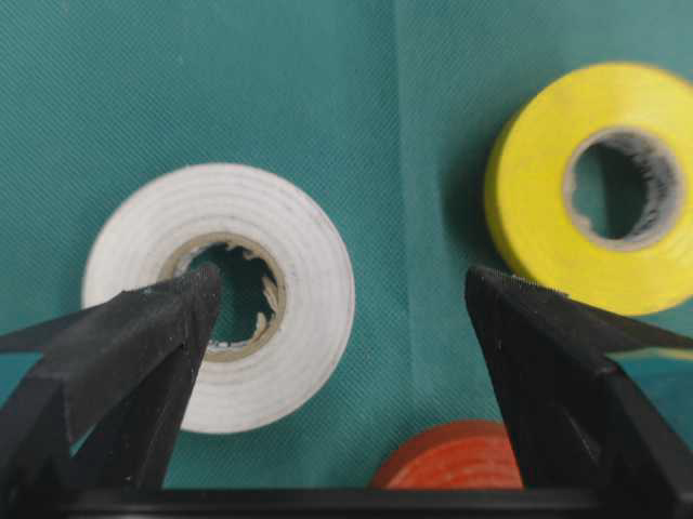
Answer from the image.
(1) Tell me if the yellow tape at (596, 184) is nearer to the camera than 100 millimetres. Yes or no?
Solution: no
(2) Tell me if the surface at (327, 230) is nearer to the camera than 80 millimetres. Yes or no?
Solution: no
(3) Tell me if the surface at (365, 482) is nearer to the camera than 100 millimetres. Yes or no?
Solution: no
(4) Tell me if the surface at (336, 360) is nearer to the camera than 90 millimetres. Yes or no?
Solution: no
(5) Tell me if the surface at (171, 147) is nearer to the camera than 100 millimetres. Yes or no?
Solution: no
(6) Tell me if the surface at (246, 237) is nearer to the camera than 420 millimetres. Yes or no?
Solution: yes
